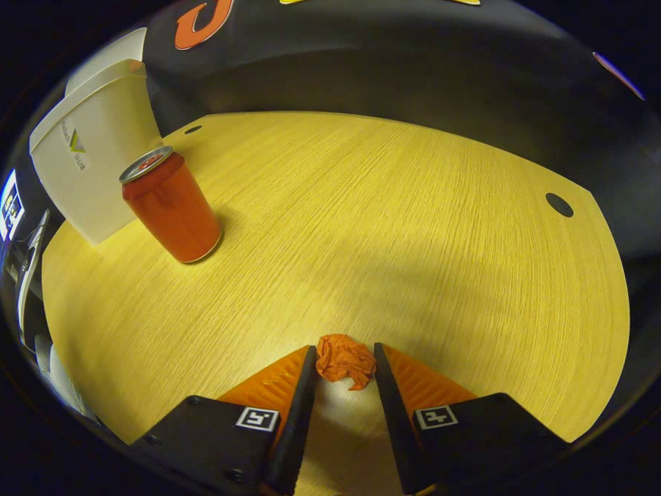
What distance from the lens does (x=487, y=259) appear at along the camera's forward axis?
18.6cm

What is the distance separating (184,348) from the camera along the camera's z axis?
0.158 meters

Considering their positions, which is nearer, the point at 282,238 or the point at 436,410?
the point at 436,410

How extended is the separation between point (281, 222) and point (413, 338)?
174 mm

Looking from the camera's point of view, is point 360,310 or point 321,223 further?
point 321,223

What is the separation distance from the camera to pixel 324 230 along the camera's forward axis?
0.223m

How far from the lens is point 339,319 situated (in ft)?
0.550

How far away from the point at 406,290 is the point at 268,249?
0.130 metres

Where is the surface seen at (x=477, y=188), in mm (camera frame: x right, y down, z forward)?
(186, -88, 248)

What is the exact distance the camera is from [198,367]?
147 mm

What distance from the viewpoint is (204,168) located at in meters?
0.335

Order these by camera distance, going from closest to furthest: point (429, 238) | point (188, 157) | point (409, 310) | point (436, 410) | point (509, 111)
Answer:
point (436, 410), point (409, 310), point (429, 238), point (509, 111), point (188, 157)

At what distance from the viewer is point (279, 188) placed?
0.890 feet

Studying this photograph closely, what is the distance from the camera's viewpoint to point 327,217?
9.20 inches

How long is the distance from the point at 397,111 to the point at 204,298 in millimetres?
472

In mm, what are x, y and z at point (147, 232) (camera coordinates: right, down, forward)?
(-257, -26, 252)

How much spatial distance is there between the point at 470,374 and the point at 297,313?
0.146 m

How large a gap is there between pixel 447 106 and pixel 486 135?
0.100 m

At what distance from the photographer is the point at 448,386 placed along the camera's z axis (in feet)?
0.281

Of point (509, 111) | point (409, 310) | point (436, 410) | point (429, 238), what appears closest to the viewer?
point (436, 410)

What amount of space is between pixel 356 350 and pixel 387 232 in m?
0.125

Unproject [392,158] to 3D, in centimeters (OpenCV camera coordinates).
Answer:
(8.4, -14.2, 29.6)
